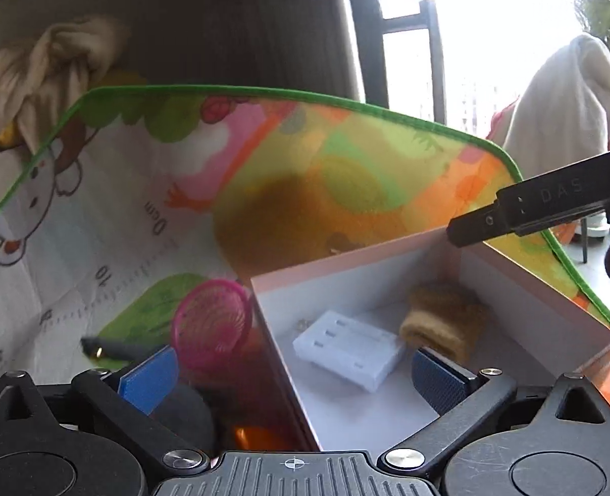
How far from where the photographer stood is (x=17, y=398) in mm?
71

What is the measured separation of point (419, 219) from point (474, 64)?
253.0 cm

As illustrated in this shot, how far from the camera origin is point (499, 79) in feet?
7.032

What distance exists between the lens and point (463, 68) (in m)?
2.367

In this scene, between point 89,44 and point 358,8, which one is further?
point 358,8

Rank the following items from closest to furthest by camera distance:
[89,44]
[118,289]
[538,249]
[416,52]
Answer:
[538,249] → [118,289] → [89,44] → [416,52]

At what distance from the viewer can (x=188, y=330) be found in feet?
0.987

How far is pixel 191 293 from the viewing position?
0.317 m

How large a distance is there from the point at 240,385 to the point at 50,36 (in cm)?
84.6

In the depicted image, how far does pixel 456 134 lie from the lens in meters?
0.390

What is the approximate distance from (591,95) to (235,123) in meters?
1.026

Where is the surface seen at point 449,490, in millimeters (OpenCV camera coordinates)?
(24, 40, 50)

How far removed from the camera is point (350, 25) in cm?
63.4

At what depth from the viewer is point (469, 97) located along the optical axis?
2.418 m

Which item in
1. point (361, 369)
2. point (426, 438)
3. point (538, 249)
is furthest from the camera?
point (538, 249)

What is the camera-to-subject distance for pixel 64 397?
0.078m

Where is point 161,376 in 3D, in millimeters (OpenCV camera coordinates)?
(-49, 43, 117)

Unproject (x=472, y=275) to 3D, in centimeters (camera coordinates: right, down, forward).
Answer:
(14.9, 2.3, 31.2)

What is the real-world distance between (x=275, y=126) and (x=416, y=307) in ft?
0.777

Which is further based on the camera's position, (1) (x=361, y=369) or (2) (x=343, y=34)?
(2) (x=343, y=34)

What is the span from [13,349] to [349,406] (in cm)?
41.3

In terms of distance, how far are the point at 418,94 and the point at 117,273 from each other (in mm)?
2935

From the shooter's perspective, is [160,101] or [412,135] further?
[160,101]
